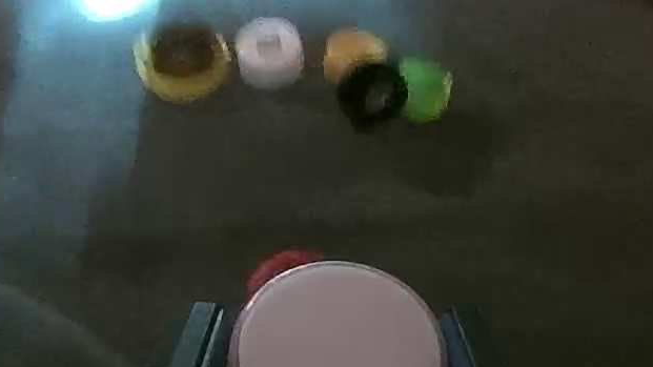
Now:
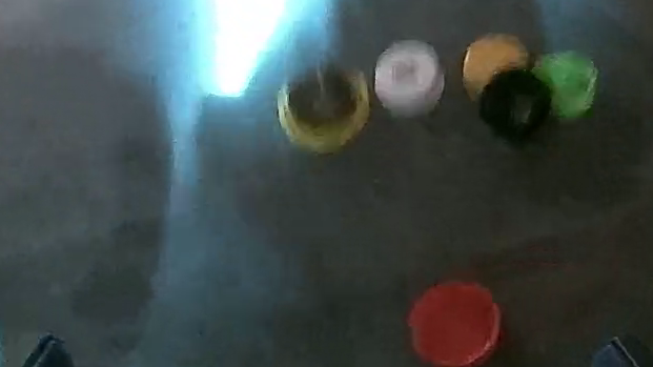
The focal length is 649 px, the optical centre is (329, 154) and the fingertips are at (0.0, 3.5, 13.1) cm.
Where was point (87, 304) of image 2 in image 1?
out of view
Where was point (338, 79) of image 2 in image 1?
[201, 39]
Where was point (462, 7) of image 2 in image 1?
[333, 1]
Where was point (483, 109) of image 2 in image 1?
[337, 92]
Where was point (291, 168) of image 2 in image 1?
[139, 110]
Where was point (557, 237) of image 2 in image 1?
[391, 218]
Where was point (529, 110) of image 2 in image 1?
[383, 100]
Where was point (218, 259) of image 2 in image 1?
[48, 181]
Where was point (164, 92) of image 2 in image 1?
[27, 18]
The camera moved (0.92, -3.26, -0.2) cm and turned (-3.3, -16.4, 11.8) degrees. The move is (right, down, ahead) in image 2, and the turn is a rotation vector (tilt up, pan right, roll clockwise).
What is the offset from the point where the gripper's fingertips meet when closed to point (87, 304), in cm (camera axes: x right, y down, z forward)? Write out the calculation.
In image 1: out of view, so can't triangulate
Depth ≈ 26.1 cm
Right of the camera ≈ -10.4 cm
Down from the camera ≈ 6.5 cm
Offset = (right, down, depth) - fingertips = (-10.4, 6.5, 26.1) - (0.0, 3.5, 13.1) = (-10.4, 3.0, 13.0) cm
Between the fingers? no
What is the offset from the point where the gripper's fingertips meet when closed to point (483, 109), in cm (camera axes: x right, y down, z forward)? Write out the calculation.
In image 1: (337, 92)
Lens distortion: small
Without the rotation = (337, 92) rotated by (3.3, 16.4, -11.8) degrees = (510, 30)
Shift in y = 30 - 109 = -79 px
Pixels from centre = 30 - 154 = -124 px
Depth = (focal length · move down - pixels from centre · move ahead) / shift = (649 · (-3.26) - (-124) · (-0.2)) / (-79) = (-2115.74 - 24.8) / (-79) = -2140.54 / (-79) = 27.1 cm
Right of the camera ≈ 6.6 cm
Down from the camera ≈ -1.9 cm
Offset = (right, down, depth) - fingertips = (6.6, -1.9, 27.1) - (0.0, 3.5, 13.1) = (6.6, -5.4, 14.0) cm
Between the fingers? no
